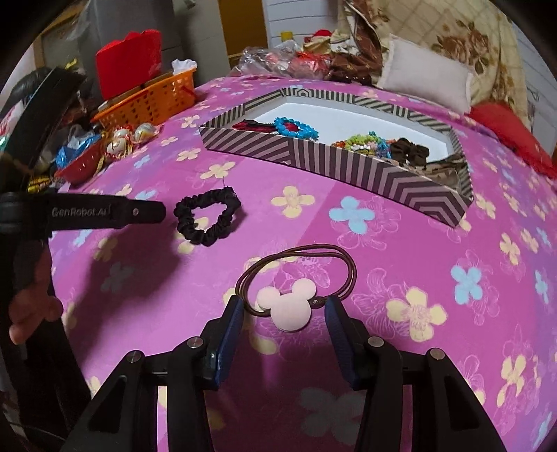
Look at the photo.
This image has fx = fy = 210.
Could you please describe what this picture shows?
Black grippers reach over a table with a purple flowered cloth, where a dark cord bracelet with a pale mouse-head-shaped charm, a black beaded bracelet and a striped box holding colourful jewellery are laid out.
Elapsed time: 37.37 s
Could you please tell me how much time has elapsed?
The elapsed time is 37.37 seconds.
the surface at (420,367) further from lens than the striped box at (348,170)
No.
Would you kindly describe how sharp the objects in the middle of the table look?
Mostly sharp and clear.
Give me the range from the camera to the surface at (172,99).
0.438 meters.
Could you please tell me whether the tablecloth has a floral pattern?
Yes, the tablecloth has a floral pattern.
